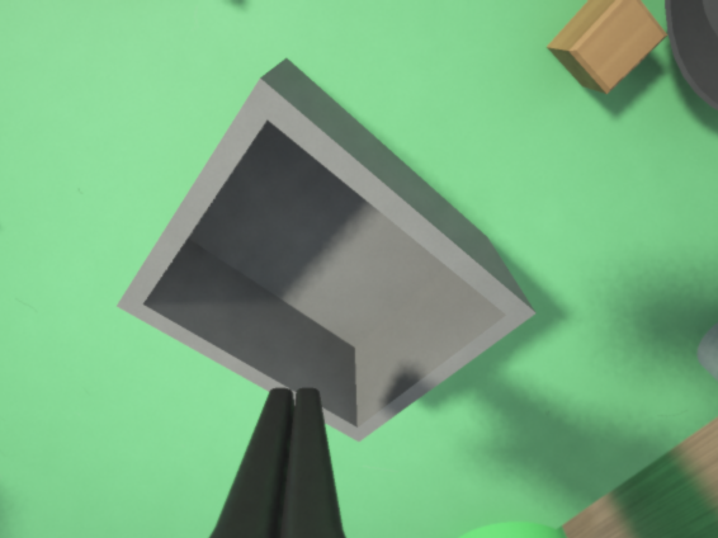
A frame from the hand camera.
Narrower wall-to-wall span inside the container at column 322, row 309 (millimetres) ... 71
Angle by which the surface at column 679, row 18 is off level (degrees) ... 42
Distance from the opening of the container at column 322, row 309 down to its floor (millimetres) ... 48
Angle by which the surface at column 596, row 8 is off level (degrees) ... 90
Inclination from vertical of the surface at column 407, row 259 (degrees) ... 90
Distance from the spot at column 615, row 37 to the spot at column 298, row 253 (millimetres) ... 123
